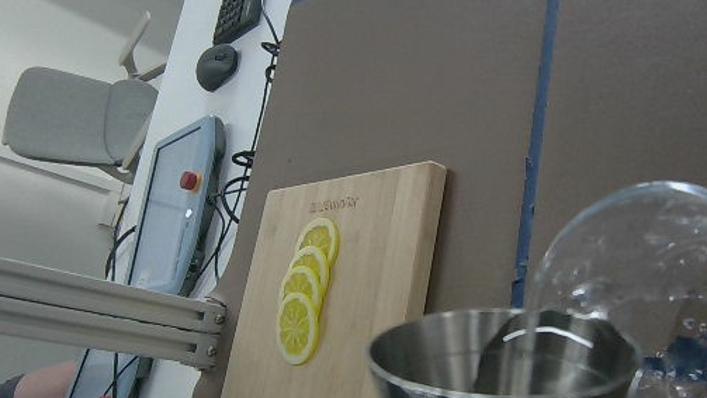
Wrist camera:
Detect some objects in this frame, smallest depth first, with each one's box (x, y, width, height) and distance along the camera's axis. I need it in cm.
- lemon slice: [277, 293, 42, 71]; 54.7 cm
- lemon slice: [288, 246, 41, 49]; 55.5 cm
- lemon slice: [280, 264, 43, 45]; 55.6 cm
- lemon slice: [297, 217, 42, 49]; 56.7 cm
- black computer mouse: [195, 44, 44, 47]; 113.5 cm
- gray office chair: [3, 13, 161, 170]; 189.5 cm

